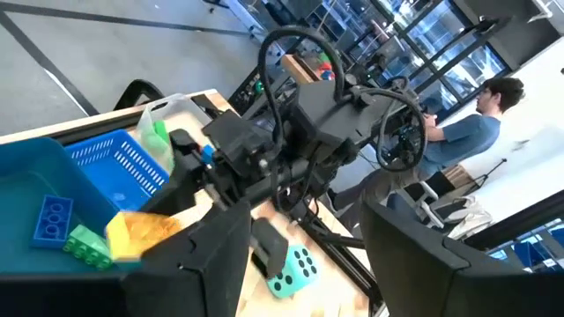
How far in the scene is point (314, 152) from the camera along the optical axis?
0.273m

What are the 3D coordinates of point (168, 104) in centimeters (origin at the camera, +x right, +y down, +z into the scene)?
(-25.1, -12.4, 62.1)

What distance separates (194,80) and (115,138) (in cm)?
219.2

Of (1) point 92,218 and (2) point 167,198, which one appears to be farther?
(1) point 92,218

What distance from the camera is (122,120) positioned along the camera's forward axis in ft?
1.813

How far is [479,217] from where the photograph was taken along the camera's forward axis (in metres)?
2.168

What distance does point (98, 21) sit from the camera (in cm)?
208.5

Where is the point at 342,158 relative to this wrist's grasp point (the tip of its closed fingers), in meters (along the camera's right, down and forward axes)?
(0.053, -0.022, 0.200)

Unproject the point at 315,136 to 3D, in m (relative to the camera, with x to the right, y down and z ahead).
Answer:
(0.028, -0.022, 0.248)

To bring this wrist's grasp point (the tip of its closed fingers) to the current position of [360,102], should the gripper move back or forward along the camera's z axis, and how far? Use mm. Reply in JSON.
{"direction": "forward", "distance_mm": 171}

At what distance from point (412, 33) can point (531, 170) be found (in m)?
2.308

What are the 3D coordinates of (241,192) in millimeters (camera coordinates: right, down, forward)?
(-40, 29, 266)

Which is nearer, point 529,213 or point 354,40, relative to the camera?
point 529,213

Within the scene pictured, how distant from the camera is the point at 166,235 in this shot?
0.254 metres

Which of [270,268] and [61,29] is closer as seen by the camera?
[270,268]

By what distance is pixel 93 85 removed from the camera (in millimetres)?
1699

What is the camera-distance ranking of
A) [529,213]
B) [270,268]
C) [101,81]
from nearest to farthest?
[270,268], [529,213], [101,81]

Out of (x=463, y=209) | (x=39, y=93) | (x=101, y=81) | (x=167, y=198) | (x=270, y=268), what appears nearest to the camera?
(x=270, y=268)

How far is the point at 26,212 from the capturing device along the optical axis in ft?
1.190

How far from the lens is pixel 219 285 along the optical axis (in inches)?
2.66

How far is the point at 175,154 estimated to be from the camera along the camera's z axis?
29.3cm

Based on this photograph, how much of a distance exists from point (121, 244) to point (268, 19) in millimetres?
4421

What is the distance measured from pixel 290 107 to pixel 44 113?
164.1 centimetres

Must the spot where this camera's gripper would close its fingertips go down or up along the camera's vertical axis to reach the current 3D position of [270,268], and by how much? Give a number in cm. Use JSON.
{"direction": "down", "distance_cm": 7.1}

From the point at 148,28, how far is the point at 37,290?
9.759ft

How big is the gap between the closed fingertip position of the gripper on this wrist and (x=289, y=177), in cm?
18.5

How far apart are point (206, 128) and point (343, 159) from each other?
0.150 metres
